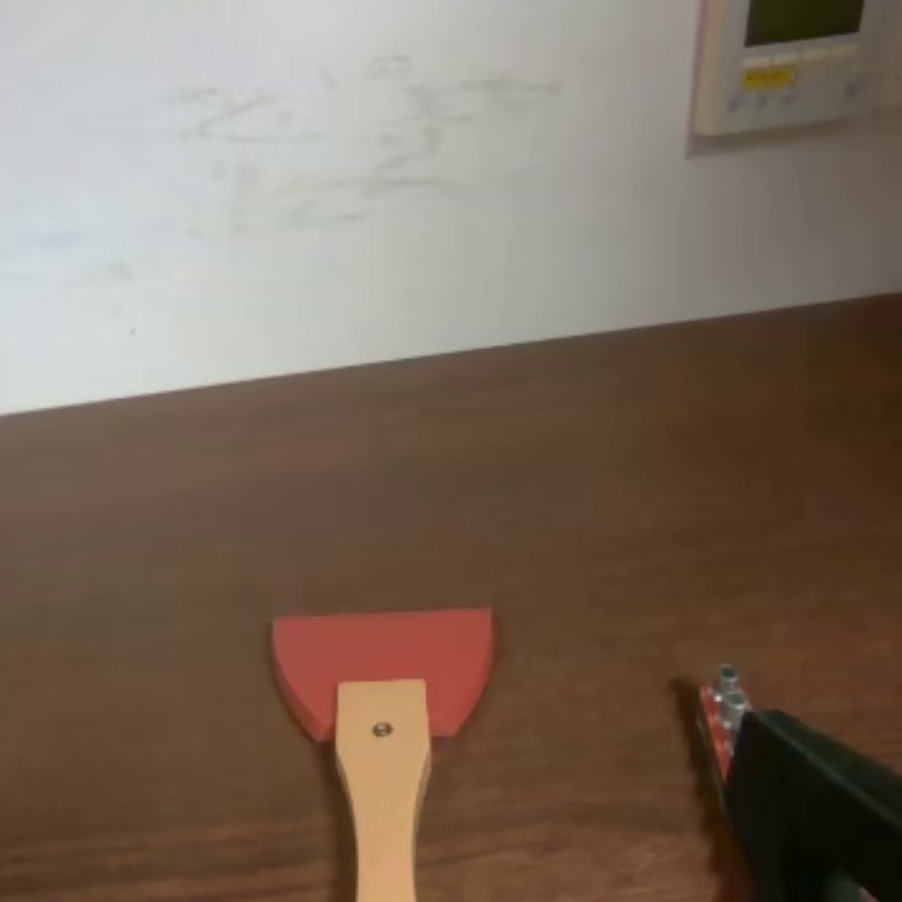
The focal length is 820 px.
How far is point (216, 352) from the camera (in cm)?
62.0
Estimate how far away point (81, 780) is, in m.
0.311
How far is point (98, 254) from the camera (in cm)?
57.7
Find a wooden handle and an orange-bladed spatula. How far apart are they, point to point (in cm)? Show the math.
Wooden handle: pixel (379, 730), depth ≈ 30.0 cm
Orange-bladed spatula: pixel (379, 672), depth ≈ 33.0 cm
Gap in the image plane ≈ 1.3 cm
Depth gap = 33.0 − 30.0 = 3.0 cm
Distance = √(gap in the image plane² + depth gap²) = √(1.3² + 3.0²) = 3.3 cm
